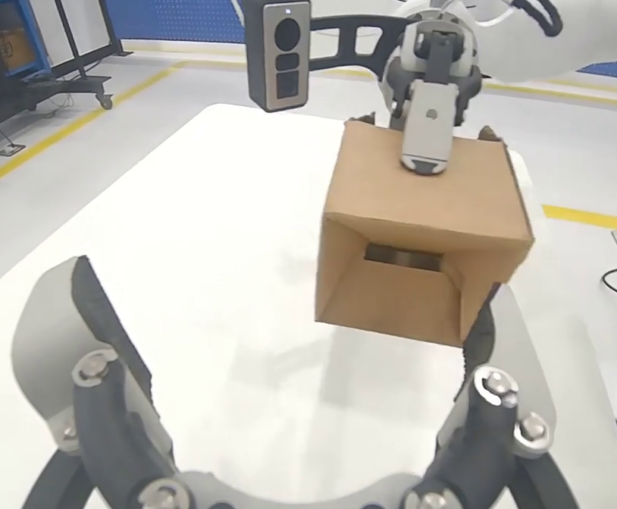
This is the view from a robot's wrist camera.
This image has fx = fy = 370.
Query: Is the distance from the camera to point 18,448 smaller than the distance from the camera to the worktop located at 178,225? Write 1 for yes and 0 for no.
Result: 1
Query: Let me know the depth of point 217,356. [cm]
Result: 31.5 cm
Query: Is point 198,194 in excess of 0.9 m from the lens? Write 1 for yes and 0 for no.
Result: 0
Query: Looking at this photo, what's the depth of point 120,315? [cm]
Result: 33.9 cm
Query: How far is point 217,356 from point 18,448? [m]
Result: 0.158 m
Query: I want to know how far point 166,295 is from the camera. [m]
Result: 0.362 m
